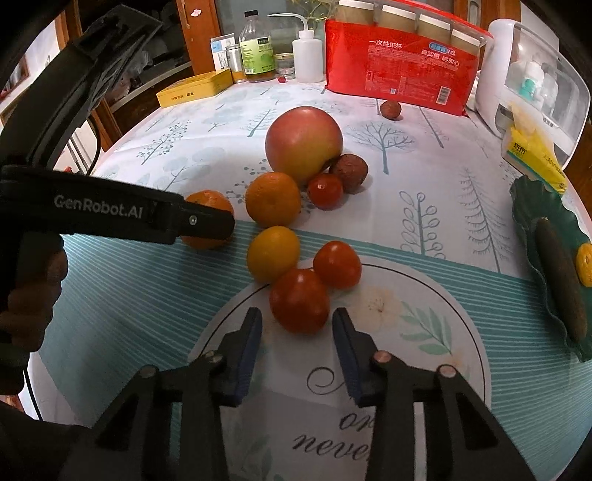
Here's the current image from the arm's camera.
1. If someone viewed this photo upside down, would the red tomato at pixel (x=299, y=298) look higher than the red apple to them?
yes
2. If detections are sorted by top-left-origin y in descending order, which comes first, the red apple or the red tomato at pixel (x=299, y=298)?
the red tomato
